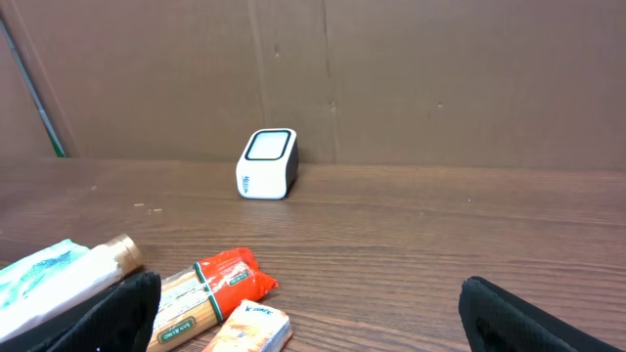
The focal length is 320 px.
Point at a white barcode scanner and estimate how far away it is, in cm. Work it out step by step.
Location: (268, 160)
Endpoints: (238, 163), (297, 163)
Size in pixels = 297 - 238 = 59 px
Actual size ≈ 10.6 cm
Depth = focal length × actual size / size in pixels = 320 × 10.6 / 59 = 57.5 cm
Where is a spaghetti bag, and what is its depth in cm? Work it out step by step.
Location: (205, 291)
Endpoints: (187, 270), (217, 324)
Size in pixels = √((217 - 187)² + (324 - 270)²) = 62 px
Actual size ≈ 6.5 cm
Depth = focal length × actual size / size in pixels = 320 × 6.5 / 62 = 33.5 cm
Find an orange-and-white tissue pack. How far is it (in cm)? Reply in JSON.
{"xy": [255, 331], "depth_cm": 27.0}
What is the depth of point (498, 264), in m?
0.352
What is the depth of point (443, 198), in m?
0.492
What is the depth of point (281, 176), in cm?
52.3
